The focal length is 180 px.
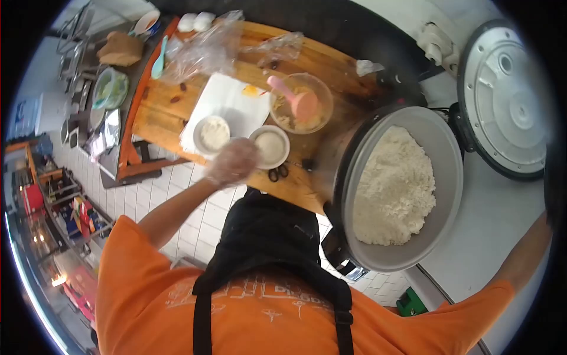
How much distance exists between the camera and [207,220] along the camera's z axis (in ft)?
4.473

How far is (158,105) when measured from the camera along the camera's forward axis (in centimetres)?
55.4

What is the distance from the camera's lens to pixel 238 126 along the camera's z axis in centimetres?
58.2

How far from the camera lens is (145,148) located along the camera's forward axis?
1150mm

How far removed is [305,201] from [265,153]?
217 millimetres

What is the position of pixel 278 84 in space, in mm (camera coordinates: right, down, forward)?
(-5, -263, 434)

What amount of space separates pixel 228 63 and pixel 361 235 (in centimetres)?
65.8

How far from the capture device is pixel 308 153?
0.596m

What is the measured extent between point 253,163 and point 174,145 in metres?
0.370

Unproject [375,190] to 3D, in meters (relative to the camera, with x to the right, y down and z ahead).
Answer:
(0.266, 0.019, 0.459)

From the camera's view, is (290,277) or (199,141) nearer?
(290,277)

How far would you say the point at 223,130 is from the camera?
1.813 feet

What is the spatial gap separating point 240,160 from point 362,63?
1.705 feet

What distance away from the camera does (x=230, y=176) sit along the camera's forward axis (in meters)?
0.405

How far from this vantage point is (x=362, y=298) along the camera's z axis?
0.715 feet

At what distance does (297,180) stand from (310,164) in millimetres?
75

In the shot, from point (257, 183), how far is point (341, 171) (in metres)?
0.353

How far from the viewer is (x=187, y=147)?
0.582 metres

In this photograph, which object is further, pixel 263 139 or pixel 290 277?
pixel 263 139

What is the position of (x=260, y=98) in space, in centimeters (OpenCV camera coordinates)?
(-6.6, -28.2, 55.7)
